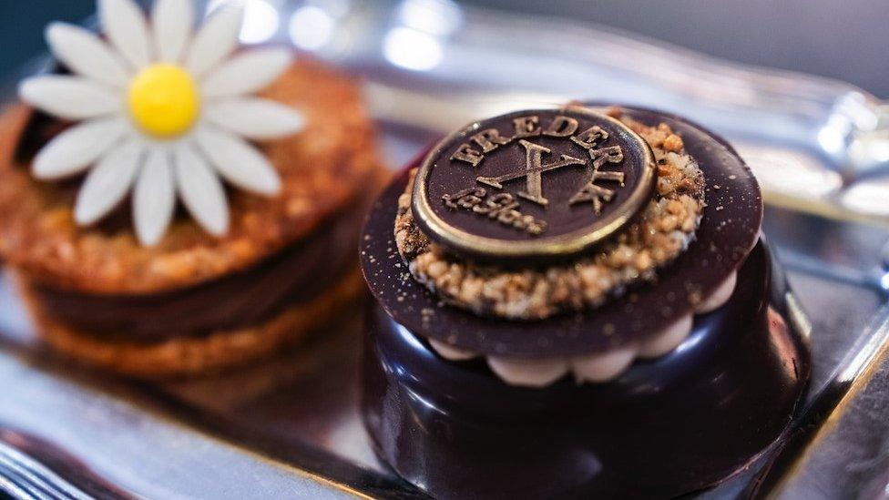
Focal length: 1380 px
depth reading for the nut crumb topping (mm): 184
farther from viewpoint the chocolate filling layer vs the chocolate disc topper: chocolate filling layer
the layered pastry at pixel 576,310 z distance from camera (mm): 185
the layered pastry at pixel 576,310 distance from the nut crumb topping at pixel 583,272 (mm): 5
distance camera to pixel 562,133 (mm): 206
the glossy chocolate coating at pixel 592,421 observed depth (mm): 189
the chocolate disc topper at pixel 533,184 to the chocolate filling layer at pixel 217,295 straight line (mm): 80
